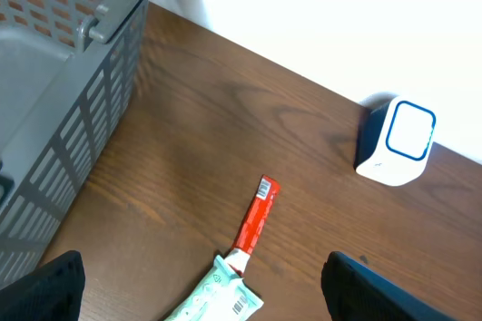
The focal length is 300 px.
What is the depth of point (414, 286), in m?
0.456
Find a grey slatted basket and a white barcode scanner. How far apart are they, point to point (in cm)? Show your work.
Grey slatted basket: pixel (22, 63), depth ≈ 42.2 cm
White barcode scanner: pixel (395, 141), depth ≈ 45.4 cm
Offset in the image plane ≈ 57.1 cm
Depth offset = 45.4 − 42.2 = 3.2 cm
Total distance = √(offset in the image plane² + depth offset²) = √(57.1² + 3.2²) = 57.2 cm
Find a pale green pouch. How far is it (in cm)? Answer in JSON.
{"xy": [220, 305], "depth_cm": 36.6}
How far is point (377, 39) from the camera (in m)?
0.437
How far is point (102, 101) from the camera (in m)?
0.268
